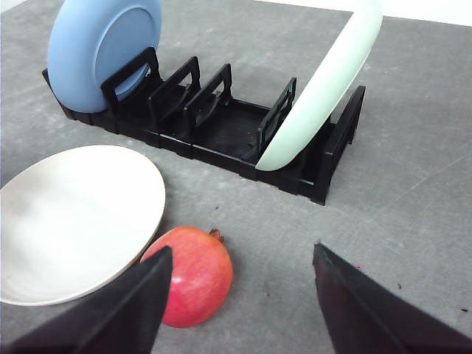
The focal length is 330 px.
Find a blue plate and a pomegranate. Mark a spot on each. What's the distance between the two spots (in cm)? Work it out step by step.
Blue plate: at (97, 36), depth ≈ 37.2 cm
Pomegranate: at (202, 272), depth ≈ 25.5 cm
Offset in the image plane ≈ 26.3 cm
Depth offset = 37.2 - 25.5 = 11.7 cm
Total distance = √(offset in the image plane² + depth offset²) = √(26.3² + 11.7²) = 28.8 cm
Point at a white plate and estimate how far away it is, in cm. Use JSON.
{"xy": [82, 212], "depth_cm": 38.3}
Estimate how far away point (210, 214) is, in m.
0.367
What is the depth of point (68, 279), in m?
0.325
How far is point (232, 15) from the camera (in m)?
0.681
